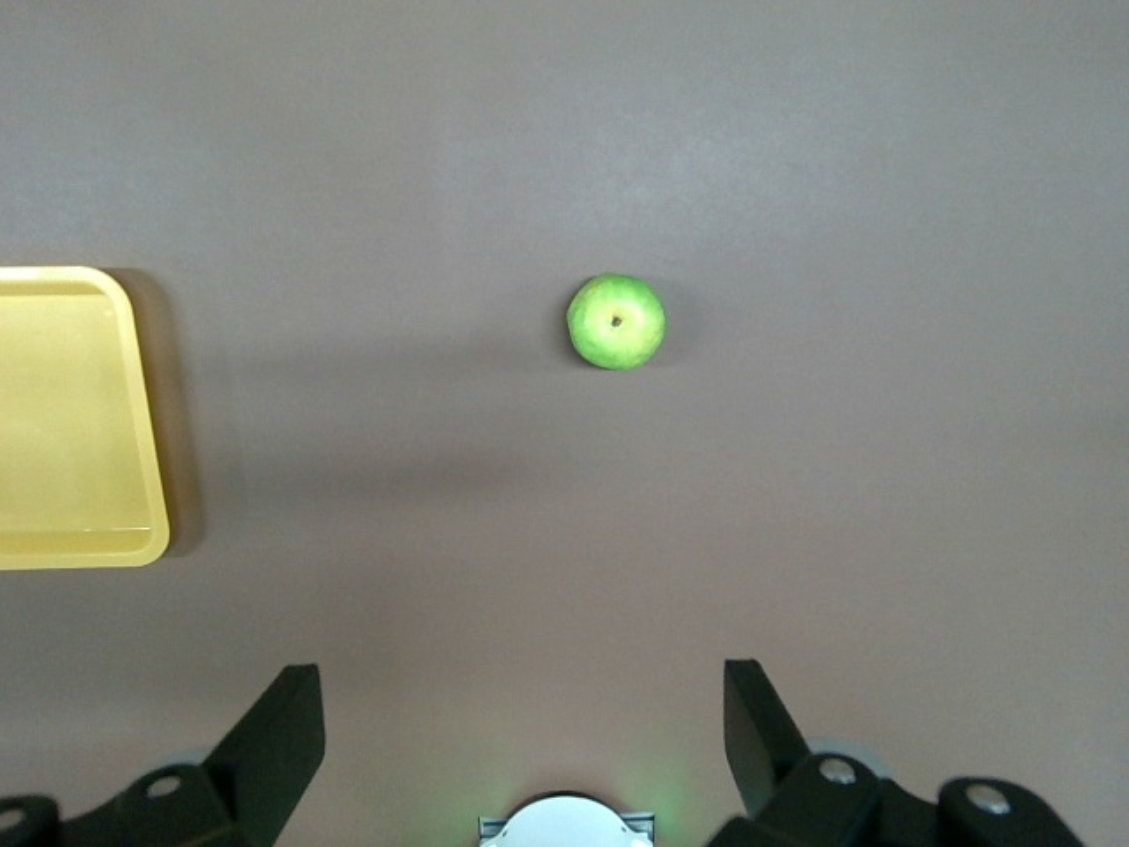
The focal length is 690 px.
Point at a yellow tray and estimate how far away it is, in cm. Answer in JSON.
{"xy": [80, 477], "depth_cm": 61.8}
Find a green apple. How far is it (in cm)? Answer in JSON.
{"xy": [618, 318], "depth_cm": 52.6}
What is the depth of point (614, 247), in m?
0.575
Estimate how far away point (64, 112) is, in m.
0.543
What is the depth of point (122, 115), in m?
0.544
